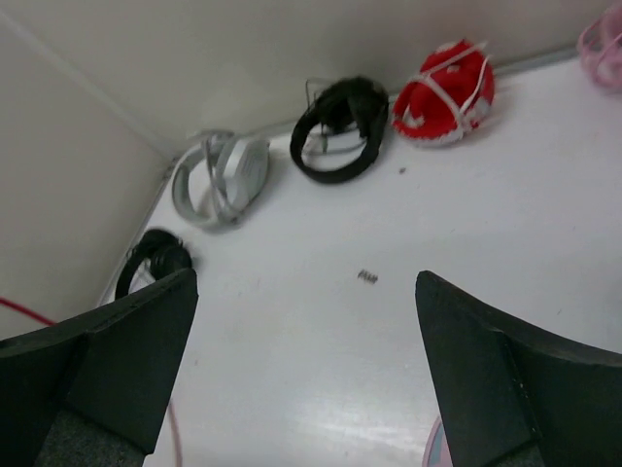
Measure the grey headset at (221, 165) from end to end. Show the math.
True span ≈ 17.0 cm
Edge pixels: (209, 228), (229, 132)
Span in the image = √((229 − 209)² + (228 − 132)²) = 98 px
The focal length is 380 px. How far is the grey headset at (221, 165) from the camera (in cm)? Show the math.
Depth = focal length × true span ÷ span in the image = 380 × 17.0 ÷ 98 = 65.9 cm
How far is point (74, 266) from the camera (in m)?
0.77
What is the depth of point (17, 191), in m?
0.71
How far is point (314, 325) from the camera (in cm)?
47.5
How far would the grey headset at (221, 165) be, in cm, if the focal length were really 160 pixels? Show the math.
Depth = focal length × true span ÷ span in the image = 160 × 17.0 ÷ 98 = 27.8 cm
